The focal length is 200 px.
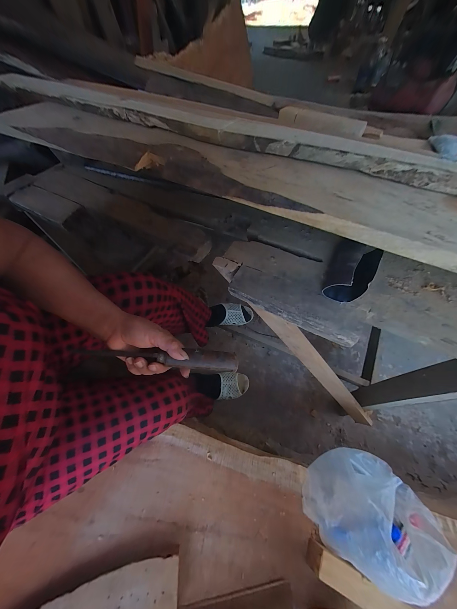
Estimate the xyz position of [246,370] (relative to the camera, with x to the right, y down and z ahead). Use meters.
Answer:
(0.078, 0.280, 0.847)

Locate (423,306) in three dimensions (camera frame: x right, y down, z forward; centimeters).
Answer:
(26.8, 0.3, 27.5)

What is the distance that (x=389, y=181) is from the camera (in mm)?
254

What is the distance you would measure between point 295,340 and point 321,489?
309mm

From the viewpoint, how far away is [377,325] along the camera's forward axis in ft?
0.94

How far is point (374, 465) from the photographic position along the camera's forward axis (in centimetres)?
38.9

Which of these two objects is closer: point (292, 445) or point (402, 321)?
point (402, 321)

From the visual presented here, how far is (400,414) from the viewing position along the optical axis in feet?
2.45

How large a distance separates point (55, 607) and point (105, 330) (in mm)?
387

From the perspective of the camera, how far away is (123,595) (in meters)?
0.29

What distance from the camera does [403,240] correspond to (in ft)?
0.65

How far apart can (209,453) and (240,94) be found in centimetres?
80.2

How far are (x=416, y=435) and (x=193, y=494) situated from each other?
82.1 centimetres

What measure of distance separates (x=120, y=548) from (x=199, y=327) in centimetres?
43.8

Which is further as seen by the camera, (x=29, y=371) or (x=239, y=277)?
(x=239, y=277)

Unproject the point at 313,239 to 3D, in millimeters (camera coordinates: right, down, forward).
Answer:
(148, -113, 347)

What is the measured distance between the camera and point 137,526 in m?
0.35

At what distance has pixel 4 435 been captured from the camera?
17.9 centimetres

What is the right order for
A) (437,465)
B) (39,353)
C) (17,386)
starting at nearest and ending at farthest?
(17,386)
(39,353)
(437,465)

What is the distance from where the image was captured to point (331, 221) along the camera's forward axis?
0.22 meters

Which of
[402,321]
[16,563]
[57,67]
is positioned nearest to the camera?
[402,321]

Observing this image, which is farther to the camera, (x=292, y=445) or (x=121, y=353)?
(x=292, y=445)

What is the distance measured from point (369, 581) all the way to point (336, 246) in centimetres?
54.4
